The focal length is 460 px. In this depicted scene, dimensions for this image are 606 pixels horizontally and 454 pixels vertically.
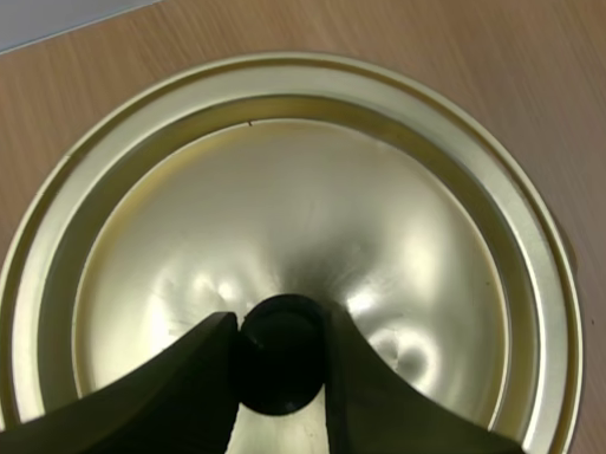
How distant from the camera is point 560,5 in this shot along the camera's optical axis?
0.26 meters

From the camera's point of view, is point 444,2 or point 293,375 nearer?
point 293,375

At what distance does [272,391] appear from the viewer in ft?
0.35

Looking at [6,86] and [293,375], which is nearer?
[293,375]

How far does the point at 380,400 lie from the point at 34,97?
27.8 cm

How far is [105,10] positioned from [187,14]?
0.04 m

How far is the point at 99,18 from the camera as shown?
265 millimetres

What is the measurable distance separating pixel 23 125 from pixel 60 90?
0.03 meters

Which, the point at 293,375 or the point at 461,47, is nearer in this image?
the point at 293,375

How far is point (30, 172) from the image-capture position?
0.26m

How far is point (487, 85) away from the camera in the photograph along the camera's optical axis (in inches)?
10.15

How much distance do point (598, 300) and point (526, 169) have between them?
83mm

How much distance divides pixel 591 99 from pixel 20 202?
0.33m

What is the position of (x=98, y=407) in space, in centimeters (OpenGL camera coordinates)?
(-2.8, -2.5, -6.5)

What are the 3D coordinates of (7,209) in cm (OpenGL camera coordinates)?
(-16.2, 1.0, -26.1)

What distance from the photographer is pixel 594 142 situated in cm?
25.3

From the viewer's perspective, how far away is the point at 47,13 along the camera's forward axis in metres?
0.26

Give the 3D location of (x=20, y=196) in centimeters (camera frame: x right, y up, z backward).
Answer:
(-15.6, 1.7, -26.1)

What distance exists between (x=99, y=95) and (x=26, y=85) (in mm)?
42

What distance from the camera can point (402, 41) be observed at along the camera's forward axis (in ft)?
0.86

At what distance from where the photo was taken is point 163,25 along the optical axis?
0.875 feet
